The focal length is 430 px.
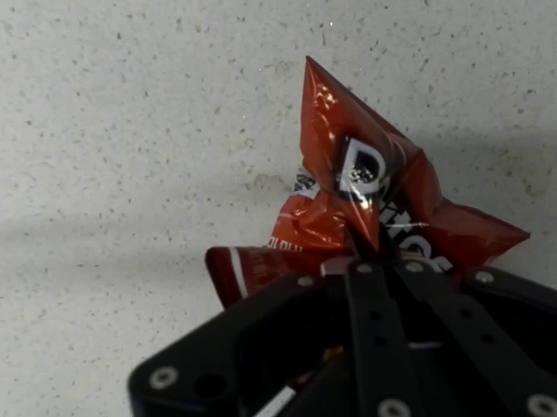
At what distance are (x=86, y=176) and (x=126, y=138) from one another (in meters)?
0.033

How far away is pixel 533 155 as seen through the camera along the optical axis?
0.222m

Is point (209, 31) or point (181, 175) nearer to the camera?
point (209, 31)

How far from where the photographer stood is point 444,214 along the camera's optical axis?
0.162 meters

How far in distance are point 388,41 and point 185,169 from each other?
0.122 metres

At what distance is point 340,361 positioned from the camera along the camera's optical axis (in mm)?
93

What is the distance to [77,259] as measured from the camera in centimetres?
25.5

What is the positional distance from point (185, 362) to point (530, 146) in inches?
8.26

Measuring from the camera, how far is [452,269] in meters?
0.161

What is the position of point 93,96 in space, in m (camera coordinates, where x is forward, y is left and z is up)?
(0.219, 0.094, 0.057)

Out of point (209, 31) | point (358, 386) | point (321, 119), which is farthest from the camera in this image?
point (209, 31)

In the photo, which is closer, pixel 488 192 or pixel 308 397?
pixel 308 397

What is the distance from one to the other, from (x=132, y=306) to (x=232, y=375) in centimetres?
19.6

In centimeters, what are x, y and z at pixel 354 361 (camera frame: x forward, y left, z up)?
(8.4, -1.5, -3.0)

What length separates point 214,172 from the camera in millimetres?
231

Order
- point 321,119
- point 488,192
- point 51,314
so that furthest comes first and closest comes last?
point 51,314 > point 488,192 > point 321,119

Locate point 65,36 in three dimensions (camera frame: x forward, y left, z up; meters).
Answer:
(0.208, 0.103, 0.083)

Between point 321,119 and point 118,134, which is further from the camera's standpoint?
point 118,134

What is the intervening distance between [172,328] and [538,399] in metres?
0.235

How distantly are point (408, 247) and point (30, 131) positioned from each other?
0.654 feet

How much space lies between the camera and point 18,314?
272mm

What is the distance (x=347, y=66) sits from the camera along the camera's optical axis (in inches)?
8.21

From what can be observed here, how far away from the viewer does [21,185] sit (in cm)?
23.9
